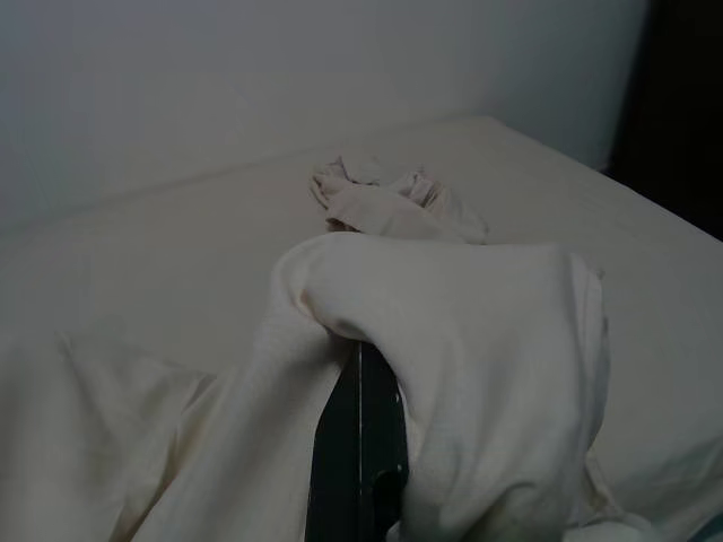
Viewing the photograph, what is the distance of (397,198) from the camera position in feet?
2.356

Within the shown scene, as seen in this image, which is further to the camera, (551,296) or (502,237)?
(502,237)

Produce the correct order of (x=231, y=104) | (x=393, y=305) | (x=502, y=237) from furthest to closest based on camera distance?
(x=231, y=104), (x=502, y=237), (x=393, y=305)

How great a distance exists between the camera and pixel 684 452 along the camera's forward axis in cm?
45.5

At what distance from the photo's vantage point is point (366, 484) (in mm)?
67

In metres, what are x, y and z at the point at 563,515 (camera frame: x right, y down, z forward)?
(0.032, 0.040, 0.072)

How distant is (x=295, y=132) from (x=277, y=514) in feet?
3.261

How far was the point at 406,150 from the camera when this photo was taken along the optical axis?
1.015 metres

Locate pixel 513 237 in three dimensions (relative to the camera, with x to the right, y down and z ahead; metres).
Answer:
(0.250, -0.044, 0.758)

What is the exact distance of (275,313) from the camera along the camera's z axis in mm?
114

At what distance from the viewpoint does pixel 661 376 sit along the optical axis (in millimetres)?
518

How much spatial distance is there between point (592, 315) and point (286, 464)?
0.082 m

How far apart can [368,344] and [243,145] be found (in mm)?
975

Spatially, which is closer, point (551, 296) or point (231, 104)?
point (551, 296)

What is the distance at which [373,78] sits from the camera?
1.009m

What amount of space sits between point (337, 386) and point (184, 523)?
49 mm

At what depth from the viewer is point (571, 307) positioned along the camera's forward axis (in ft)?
0.357

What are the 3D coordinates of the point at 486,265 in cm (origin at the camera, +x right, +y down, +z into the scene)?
(3.1, 0.0, 11.5)

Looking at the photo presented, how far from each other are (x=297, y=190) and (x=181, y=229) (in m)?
0.232

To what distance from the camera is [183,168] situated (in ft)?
3.204

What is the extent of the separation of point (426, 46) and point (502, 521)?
1.078 m

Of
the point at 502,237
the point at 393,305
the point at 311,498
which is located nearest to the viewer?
the point at 311,498

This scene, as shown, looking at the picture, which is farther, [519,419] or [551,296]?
[551,296]
